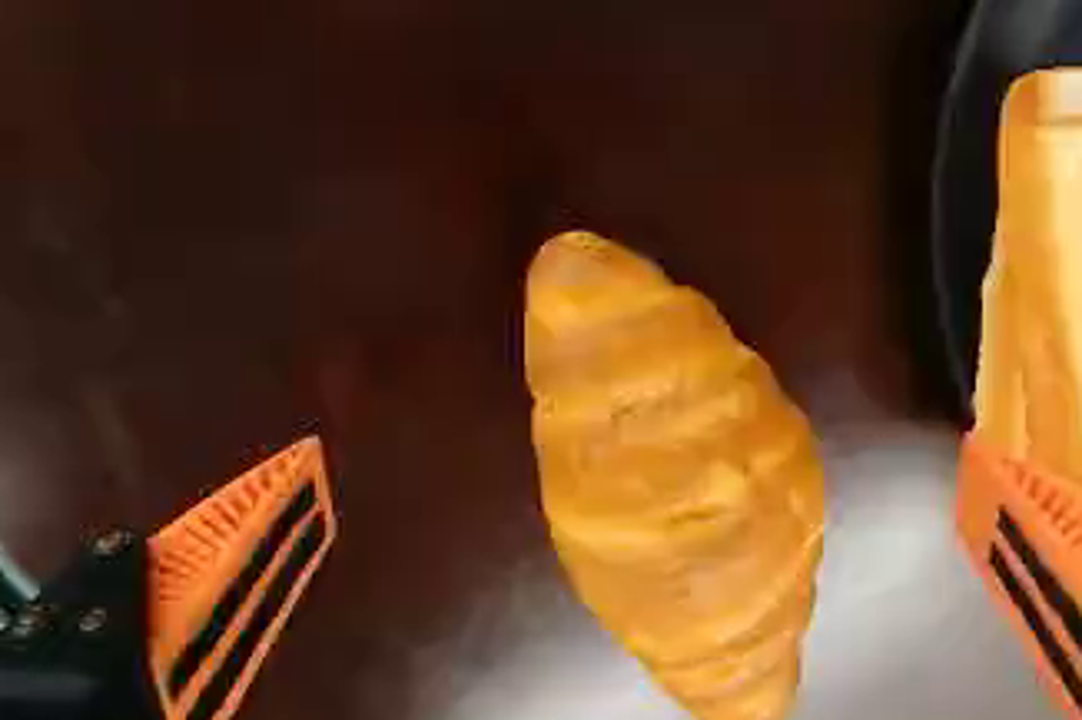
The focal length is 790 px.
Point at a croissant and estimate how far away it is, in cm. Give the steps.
Location: (682, 472)
Edge pixels: (546, 506), (818, 465)
Size in the image = √((818 − 546)² + (506 − 465)²) = 275 px
True size ≈ 6.4 cm
Distance = focal length × true size ÷ size in the image = 790 × 6.4 ÷ 275 = 18.4 cm
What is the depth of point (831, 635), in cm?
23.9
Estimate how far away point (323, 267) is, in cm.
19.5
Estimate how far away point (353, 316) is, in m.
0.198
